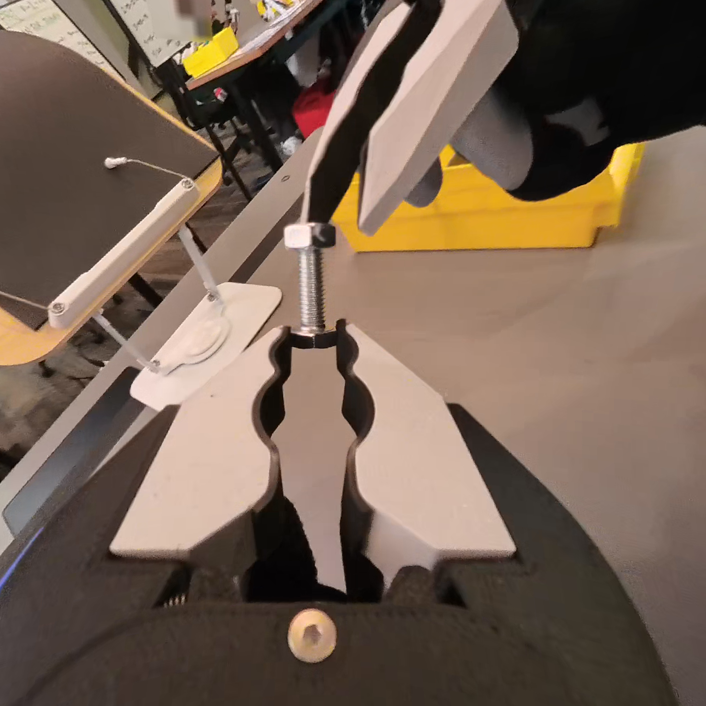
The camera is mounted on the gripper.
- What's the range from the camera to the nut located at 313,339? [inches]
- 5.2 in
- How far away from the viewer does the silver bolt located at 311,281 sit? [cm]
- 13.1 cm
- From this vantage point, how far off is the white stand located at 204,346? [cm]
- 51.0 cm
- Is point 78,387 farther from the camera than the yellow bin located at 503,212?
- yes
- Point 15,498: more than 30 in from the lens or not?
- no
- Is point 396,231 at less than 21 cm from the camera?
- no
